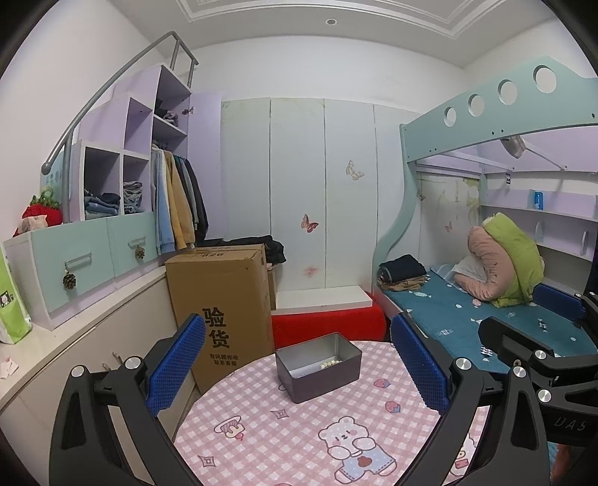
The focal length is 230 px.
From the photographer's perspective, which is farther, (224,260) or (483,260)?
(483,260)

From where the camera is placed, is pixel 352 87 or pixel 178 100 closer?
pixel 178 100

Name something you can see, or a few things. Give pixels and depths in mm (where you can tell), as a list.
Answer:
- red bench (329, 322): 1422 mm
- tall cardboard box (221, 299): 972 mm
- counter (75, 329)
- bunk bed (467, 310): 1087 mm
- pink checked cloth (299, 441): 264 mm
- grey metal tin (318, 366)

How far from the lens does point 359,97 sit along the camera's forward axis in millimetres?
1502

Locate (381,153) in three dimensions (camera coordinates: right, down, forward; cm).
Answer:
(62.0, -75.0, 159.0)

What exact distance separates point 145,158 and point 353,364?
1239 mm

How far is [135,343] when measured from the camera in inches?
25.82

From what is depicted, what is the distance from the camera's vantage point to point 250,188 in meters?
1.594

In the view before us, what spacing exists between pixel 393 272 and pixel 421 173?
864mm

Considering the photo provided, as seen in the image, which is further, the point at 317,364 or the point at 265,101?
the point at 265,101

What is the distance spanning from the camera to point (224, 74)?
54.53 inches

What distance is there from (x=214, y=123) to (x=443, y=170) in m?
1.861

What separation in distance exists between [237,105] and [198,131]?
1.191 ft

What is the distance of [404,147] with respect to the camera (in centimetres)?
155.3

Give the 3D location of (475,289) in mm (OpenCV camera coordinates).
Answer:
(1188, 264, 1222)

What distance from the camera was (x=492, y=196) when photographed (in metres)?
1.526

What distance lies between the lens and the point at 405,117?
1.536 meters

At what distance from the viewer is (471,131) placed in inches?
31.42
